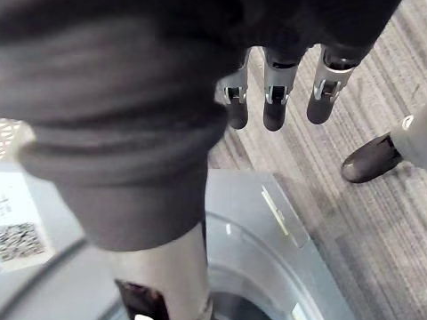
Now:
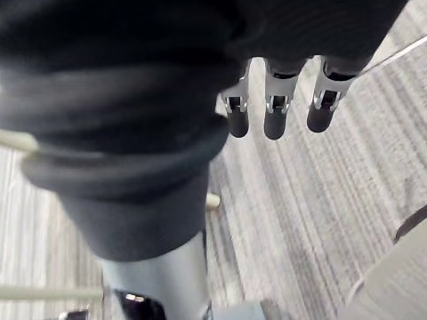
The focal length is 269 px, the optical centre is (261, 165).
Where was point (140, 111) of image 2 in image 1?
on the gripper
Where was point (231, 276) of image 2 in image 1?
[246, 165]
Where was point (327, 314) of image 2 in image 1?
[317, 168]
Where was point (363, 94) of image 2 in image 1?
hidden
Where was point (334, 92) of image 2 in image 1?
on the gripper
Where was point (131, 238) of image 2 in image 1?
on the gripper
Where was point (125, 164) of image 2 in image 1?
on the gripper
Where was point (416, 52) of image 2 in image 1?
out of view
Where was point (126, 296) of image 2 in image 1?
on the gripper
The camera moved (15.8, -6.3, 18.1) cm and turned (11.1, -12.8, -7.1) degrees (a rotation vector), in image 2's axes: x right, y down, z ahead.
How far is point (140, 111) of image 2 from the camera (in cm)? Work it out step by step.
In image 1: it moves with the camera, so can't triangulate
Depth by eye ≈ 4.8 cm
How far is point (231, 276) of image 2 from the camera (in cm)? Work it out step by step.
In image 1: (246, 165)
Lens distortion: small
Without the rotation = (246, 165) rotated by (-11.1, 12.8, 7.1) degrees = (304, 220)
Parallax in x = 304 - 231 = 73 px
Pixels from centre = 304 - 261 = 43 px
Depth = (focal length · move right - pixels from centre · move ahead) / parallax = (269 · 15.8 - 43 · 18.1) / 73 = (4250.2 - 778.3) / 73 = 3471.9 / 73 = 47.6 cm
